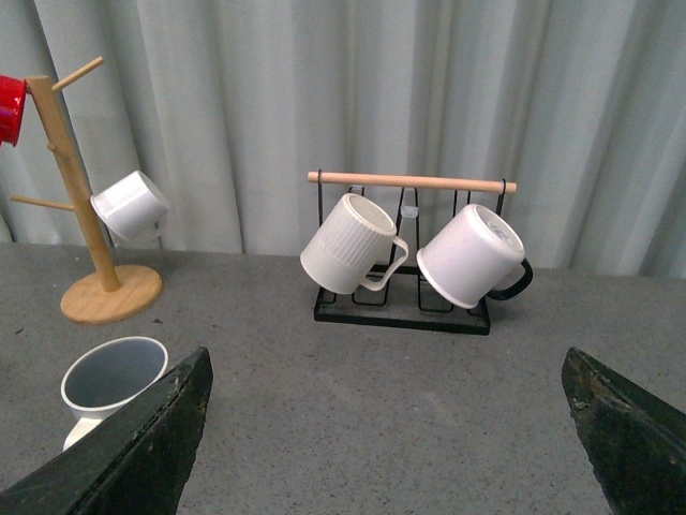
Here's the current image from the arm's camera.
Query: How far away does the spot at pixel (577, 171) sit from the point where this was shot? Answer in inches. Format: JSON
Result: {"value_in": 23.6}
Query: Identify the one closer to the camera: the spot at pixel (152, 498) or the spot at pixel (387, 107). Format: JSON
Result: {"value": "spot at pixel (152, 498)"}
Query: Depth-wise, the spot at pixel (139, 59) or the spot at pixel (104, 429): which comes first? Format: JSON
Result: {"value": "spot at pixel (104, 429)"}
